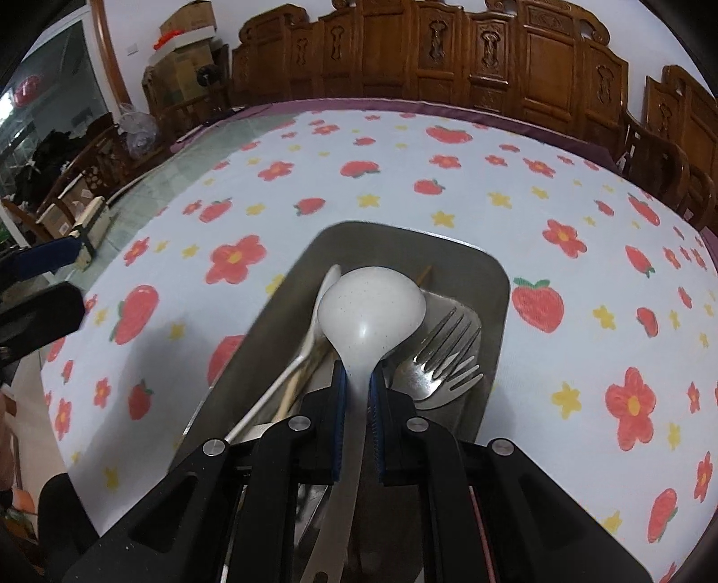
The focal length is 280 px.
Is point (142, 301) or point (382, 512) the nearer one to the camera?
point (382, 512)

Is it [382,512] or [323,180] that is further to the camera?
[323,180]

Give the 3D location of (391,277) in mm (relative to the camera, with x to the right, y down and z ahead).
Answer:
(18, -13, 140)

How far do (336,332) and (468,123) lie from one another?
1.710ft

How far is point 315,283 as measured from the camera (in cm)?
18.5

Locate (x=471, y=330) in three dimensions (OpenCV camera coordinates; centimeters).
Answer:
(7.8, 1.9, 17.7)

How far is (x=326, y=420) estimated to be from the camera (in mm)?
81

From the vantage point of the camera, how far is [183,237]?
0.979 feet

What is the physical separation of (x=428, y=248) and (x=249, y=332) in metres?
0.118

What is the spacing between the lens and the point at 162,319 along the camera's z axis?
0.222m

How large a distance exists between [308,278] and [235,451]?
125 mm

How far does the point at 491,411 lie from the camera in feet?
0.482

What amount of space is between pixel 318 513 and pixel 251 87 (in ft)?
6.281

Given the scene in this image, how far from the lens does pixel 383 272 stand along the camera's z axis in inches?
5.72

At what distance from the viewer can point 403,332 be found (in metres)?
0.123

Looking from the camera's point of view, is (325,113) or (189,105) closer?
(325,113)

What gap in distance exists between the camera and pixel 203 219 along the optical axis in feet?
1.035

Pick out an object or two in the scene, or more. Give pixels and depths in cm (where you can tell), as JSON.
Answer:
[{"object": "white ladle", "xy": [373, 310], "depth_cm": 12.5}, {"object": "chopstick", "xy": [424, 274], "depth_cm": 18.7}, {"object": "white spoon", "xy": [323, 296]}, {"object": "metal tray", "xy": [404, 238], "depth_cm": 17.4}]
